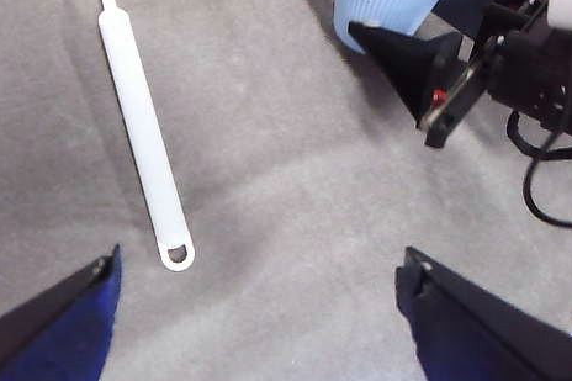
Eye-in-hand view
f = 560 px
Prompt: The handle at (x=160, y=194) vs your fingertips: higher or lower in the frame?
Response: Higher.

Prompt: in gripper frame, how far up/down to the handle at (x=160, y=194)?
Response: Down by 6.2 cm.

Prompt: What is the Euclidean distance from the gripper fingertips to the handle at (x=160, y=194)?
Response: Around 19.8 cm.

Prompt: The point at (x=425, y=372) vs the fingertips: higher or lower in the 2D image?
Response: Lower.

